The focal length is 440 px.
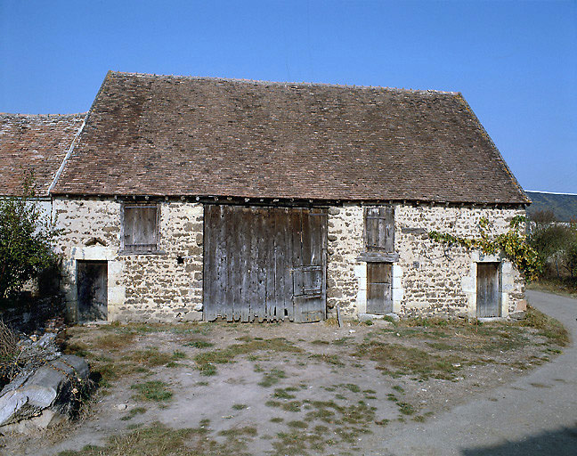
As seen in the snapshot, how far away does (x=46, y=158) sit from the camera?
13.4 metres

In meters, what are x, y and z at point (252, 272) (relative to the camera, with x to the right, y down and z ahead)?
(-1.02, 1.27, 12.36)

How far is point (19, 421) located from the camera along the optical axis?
5.52 metres

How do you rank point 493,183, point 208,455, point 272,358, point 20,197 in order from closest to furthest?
point 208,455, point 272,358, point 20,197, point 493,183

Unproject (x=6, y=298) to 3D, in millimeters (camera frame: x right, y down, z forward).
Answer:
(-5844, 1468, 9078)

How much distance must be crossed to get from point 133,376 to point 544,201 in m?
41.4

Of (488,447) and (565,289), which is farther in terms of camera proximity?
(565,289)

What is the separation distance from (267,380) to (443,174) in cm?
889

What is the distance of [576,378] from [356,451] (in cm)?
557

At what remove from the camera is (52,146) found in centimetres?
1385

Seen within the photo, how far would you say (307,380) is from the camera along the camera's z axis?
7.89 meters

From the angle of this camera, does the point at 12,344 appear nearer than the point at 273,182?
Yes

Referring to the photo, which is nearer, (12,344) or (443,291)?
(12,344)

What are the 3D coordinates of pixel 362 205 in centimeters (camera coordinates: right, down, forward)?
(215, -66, 1263)

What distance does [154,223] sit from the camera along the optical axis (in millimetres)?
11984

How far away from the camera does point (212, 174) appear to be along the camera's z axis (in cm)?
1242

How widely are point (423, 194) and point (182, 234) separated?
22.9 feet

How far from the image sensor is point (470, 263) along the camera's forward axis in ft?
42.9

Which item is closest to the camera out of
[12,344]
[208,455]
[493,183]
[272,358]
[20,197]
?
[208,455]

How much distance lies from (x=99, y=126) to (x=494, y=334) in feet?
42.2

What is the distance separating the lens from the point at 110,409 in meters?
6.46

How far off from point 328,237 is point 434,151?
192 inches

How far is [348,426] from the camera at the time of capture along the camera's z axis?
20.0ft
